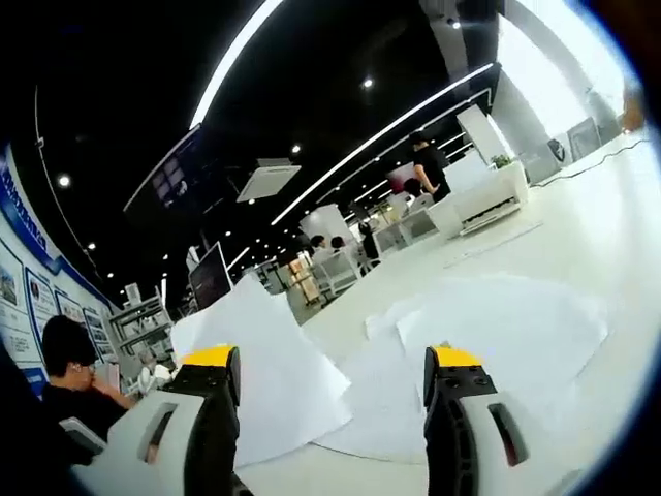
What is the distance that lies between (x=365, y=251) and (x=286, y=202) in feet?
8.71

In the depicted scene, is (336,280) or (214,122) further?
(336,280)

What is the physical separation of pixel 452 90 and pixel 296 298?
6003mm

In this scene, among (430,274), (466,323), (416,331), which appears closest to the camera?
(466,323)

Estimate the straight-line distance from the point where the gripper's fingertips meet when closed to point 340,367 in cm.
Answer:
21.6

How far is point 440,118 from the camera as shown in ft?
13.73

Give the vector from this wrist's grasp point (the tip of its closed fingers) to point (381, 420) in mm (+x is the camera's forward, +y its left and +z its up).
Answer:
(28, -36, -104)

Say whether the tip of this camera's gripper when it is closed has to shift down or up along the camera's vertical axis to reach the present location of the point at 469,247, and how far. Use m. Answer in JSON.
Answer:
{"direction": "up", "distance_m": 0.065}

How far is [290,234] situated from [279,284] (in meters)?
1.26

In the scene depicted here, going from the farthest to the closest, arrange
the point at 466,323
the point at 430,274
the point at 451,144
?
the point at 451,144, the point at 430,274, the point at 466,323

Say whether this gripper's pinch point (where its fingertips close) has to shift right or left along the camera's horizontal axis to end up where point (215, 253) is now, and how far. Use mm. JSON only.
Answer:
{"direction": "left", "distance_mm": 424}

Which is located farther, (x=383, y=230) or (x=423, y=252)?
(x=383, y=230)

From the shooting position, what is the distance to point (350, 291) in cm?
83.4

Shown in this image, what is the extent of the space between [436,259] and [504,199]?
14.82 inches

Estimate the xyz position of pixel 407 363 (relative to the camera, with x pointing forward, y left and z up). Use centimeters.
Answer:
(22.9, -9.3, -13.7)

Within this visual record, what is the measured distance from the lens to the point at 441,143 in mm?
4918

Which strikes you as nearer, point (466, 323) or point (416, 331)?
point (466, 323)

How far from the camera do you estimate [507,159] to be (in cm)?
227.4

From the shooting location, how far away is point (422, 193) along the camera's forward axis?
100.69 inches

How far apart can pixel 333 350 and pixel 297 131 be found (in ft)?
11.04

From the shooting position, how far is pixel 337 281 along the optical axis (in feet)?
10.20

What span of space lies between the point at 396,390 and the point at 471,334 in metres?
0.11

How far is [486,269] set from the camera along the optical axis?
13.10 inches

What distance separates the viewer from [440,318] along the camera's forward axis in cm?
28.5

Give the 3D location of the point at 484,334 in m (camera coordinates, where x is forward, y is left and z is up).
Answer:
(0.187, -0.173, -0.094)

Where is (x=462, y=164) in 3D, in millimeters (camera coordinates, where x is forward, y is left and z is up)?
(846, -626, 413)

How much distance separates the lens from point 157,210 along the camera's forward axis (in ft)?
2.26
